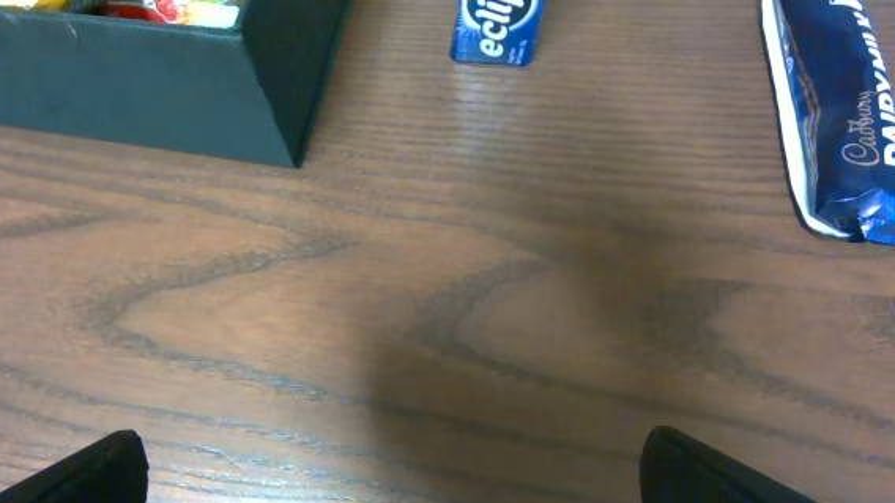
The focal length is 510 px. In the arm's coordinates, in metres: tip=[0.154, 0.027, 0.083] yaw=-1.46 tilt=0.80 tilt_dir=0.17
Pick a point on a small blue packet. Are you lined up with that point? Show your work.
Small blue packet: pixel (501, 37)
Where the gripper would land if lowered straight down: (402, 474)
Offset right in the picture ≈ 0.046 m
Offset up in the picture ≈ 0.183 m
Picture right, in the arm's axes = (cos(yaw), sin(yaw)) = (cos(-1.46), sin(-1.46)) = (0.111, -0.994)
Picture up, in the arm's axes = (-sin(yaw), cos(yaw)) = (0.994, 0.111)
Move = offset right · picture right + offset up · picture up = 0.046 · (0.111, -0.994) + 0.183 · (0.994, 0.111) = (0.187, -0.025) m
Goal = tip + move = (0.154, 0.027) + (0.187, -0.025) = (0.341, 0.002) m
Distance to move = √(0.187² + (-0.025)²) = 0.189 m
Lined up (within 0.02 m)? 0.189 ≥ 0.02, so no
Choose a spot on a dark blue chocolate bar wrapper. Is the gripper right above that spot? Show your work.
Dark blue chocolate bar wrapper: pixel (823, 49)
Where the gripper would land if lowered straight down: (402, 474)
Offset right in the picture ≈ 0.179 m
Offset up in the picture ≈ 0.168 m
Picture right, in the arm's axes = (cos(yaw), sin(yaw)) = (cos(-1.46), sin(-1.46)) = (0.111, -0.994)
Picture up, in the arm's axes = (-sin(yaw), cos(yaw)) = (0.994, 0.111)
Move = offset right · picture right + offset up · picture up = 0.179 · (0.111, -0.994) + 0.168 · (0.994, 0.111) = (0.187, -0.159) m
Goal = tip + move = (0.154, 0.027) + (0.187, -0.159) = (0.341, -0.132) m
Distance to move = √(0.187² + (-0.159)²) = 0.245 m
Lined up (within 0.02 m)? 0.245 ≥ 0.02, so no
